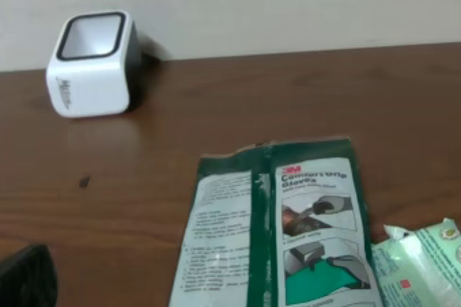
The white scanner at [91, 63] lies roughly 17.3 inches from the fingertips.
The gripper's remaining advance to be level with the pale green sachet at [439, 296] is 4.4 inches.
Lining up the fingers on the pale green sachet at [439, 296] means moving them 3.7 inches to the right and 4.9 inches down.
